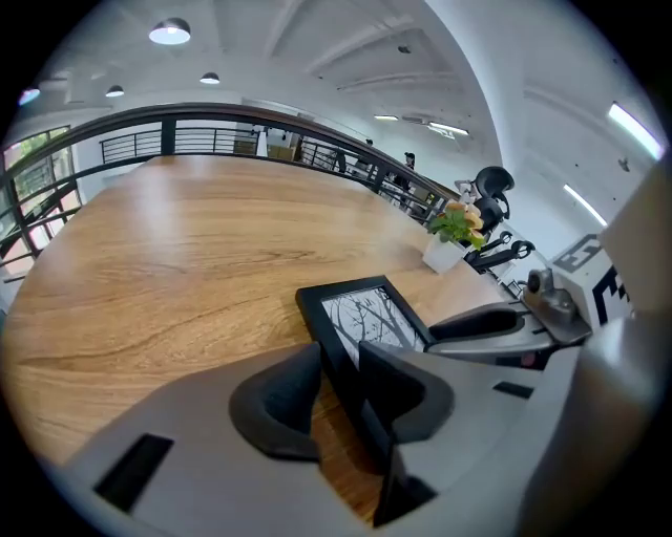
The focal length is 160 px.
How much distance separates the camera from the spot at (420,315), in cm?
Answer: approximately 18.0 centimeters
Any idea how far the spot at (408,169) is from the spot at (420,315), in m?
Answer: approximately 1.340 meters
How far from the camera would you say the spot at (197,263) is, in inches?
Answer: approximately 4.9 inches
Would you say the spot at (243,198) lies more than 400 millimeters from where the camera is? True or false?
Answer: false
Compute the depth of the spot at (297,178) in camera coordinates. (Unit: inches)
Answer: approximately 18.4 inches
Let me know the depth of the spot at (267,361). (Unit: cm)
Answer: approximately 6.9 centimeters
